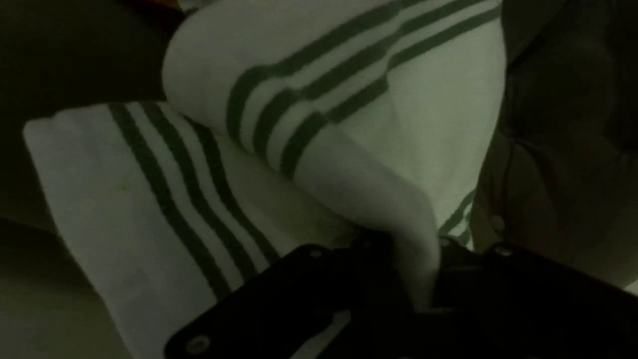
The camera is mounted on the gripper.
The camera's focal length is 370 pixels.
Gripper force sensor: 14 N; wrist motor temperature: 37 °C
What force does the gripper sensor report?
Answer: 14 N
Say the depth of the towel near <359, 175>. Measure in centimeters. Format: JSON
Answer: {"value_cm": 12.6}
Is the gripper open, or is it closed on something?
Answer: It looks closed, pinching a fold of cloth.
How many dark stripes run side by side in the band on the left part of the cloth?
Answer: Three stripes
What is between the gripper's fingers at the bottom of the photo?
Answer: Towel
